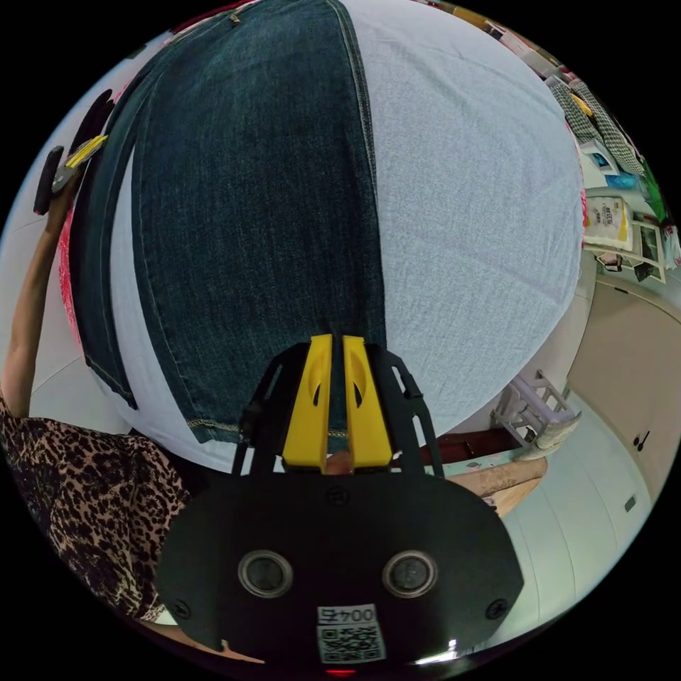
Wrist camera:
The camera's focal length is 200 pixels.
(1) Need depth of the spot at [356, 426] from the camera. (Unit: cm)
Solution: 6.9 cm.
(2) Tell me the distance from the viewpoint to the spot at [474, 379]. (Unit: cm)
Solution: 17.2 cm.
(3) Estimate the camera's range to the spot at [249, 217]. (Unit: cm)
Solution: 13.1 cm.
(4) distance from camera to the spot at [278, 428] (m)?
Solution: 0.067 m.
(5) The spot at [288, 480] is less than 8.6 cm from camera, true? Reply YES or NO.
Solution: YES.
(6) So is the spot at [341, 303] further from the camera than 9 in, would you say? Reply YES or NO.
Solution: NO.
